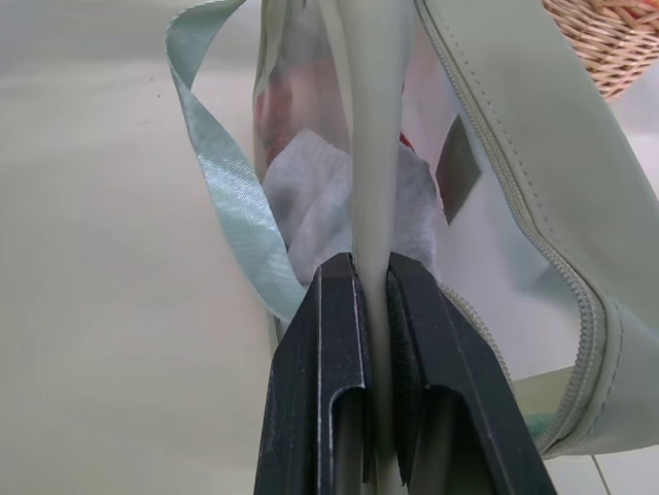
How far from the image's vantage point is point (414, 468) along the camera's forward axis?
0.06 metres

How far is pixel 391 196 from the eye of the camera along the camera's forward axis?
86 mm

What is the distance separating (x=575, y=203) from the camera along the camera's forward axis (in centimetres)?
10.0

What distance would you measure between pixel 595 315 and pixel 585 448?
0.03m

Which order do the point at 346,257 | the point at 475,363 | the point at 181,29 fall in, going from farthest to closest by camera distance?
1. the point at 181,29
2. the point at 346,257
3. the point at 475,363

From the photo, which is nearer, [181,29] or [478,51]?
[478,51]

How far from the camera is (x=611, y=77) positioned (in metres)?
0.37

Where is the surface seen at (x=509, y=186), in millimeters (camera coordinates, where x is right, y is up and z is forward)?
(46, 15, 100)

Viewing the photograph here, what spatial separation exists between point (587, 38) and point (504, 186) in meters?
0.32

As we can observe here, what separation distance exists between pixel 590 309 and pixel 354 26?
80 mm

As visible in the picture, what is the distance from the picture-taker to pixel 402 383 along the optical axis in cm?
6.4

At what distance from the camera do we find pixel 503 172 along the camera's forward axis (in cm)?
10.1

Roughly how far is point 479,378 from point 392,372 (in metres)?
0.02

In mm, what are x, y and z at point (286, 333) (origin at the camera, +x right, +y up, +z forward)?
(-6, -14, 67)

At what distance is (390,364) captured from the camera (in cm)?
7.0

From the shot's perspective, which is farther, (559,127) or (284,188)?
(284,188)

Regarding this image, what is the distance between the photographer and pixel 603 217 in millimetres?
98

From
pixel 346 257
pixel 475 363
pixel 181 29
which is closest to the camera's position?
pixel 475 363

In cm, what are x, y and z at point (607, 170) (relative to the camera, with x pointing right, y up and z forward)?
(7.2, 2.0, 10.2)

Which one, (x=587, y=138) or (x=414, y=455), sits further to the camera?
(x=587, y=138)

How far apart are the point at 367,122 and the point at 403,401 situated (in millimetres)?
56

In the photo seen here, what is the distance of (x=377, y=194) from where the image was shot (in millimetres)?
84

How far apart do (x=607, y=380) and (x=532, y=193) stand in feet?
0.15
